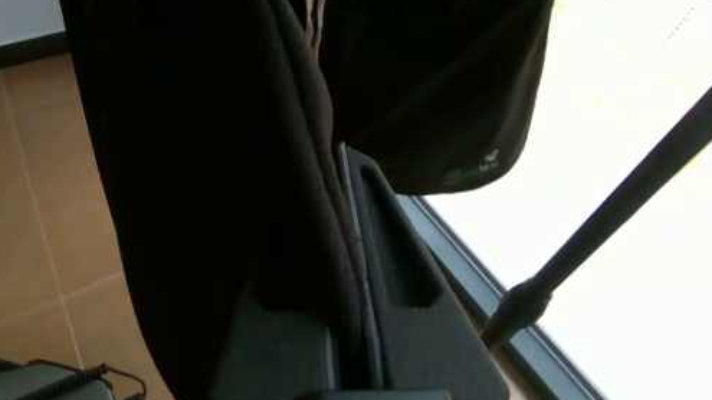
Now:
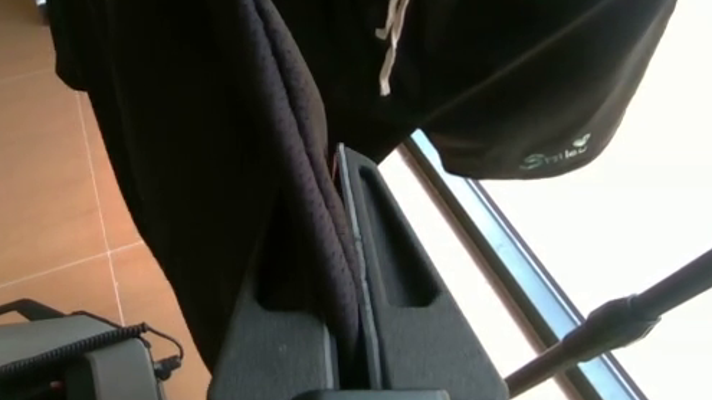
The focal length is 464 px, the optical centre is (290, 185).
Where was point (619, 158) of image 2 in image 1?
[536, 164]
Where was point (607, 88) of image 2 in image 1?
[501, 107]
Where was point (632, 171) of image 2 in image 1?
[548, 174]
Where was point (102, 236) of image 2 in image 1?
[55, 282]
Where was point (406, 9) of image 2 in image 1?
[319, 47]
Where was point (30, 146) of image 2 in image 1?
out of view
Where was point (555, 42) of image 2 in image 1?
[453, 72]
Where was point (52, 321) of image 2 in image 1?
[7, 374]
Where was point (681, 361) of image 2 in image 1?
[609, 343]
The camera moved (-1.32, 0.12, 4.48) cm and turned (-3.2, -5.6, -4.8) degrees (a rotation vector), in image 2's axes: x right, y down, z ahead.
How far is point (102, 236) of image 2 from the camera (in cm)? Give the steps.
In image 1: (55, 282)
Lens distortion: small
Without the rotation = (55, 282) rotated by (3.2, 5.6, 4.8) degrees = (105, 235)
Disparity in x = 105 − 102 = 3 px, too small to triangulate
Depth by eye ≈ 128.3 cm
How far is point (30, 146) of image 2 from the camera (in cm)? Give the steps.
In image 1: out of view, so can't triangulate
Depth by eye ≈ 146.3 cm
